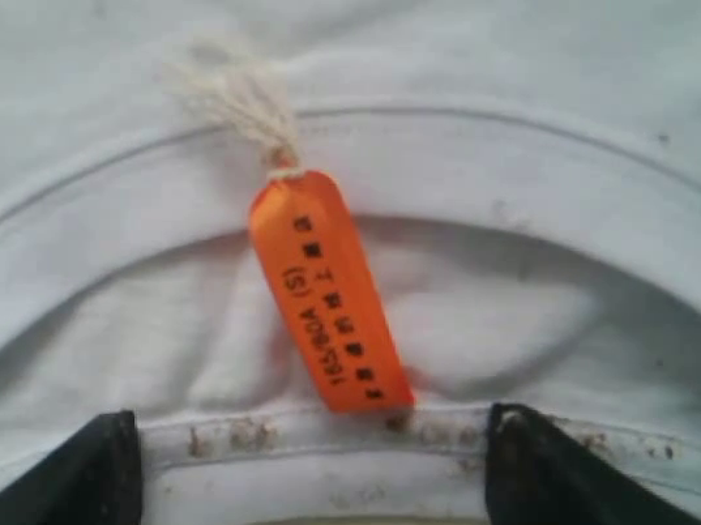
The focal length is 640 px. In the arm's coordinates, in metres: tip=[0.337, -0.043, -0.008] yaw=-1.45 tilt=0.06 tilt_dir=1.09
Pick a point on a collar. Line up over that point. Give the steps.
Collar: pixel (323, 465)
Going straight down, the gripper lands at: (316, 434)
Gap right in the picture: about 0.002 m
Gap up in the picture: about -0.007 m
Picture right, in the arm's axes = (cos(yaw), sin(yaw)) = (cos(-1.45), sin(-1.45)) = (0.121, -0.993)
Picture up, in the arm's axes = (-sin(yaw), cos(yaw)) = (0.993, 0.121)
Move = gap right * picture right + gap up * picture up = 0.002 * (0.121, -0.993) + (-0.007) * (0.993, 0.121) = (-0.007, -0.003) m
Goal = tip + move = (0.337, -0.043) + (-0.007, -0.003) = (0.330, -0.046) m
Distance to move = sqrt((-0.007)^2 + (-0.003)^2) = 0.008 m
Lined up before moving (within 0.02 m)? 0.008 < 0.02, so yes
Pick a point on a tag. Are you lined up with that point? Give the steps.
Tag: pixel (328, 294)
Going straight down, the gripper lands at: (316, 434)
Gap right in the picture: about 0.002 m
Gap up in the picture: about 0.032 m
Picture right, in the arm's axes = (cos(yaw), sin(yaw)) = (cos(-1.45), sin(-1.45)) = (0.121, -0.993)
Picture up, in the arm's axes = (-sin(yaw), cos(yaw)) = (0.993, 0.121)
Move = gap right * picture right + gap up * picture up = 0.002 * (0.121, -0.993) + 0.032 * (0.993, 0.121) = (0.032, 0.002) m
Goal = tip + move = (0.337, -0.043) + (0.032, 0.002) = (0.369, -0.041) m
Distance to move = sqrt(0.032^2 + 0.002^2) = 0.032 m
Lined up (within 0.02 m)? 0.032 >= 0.02, so no
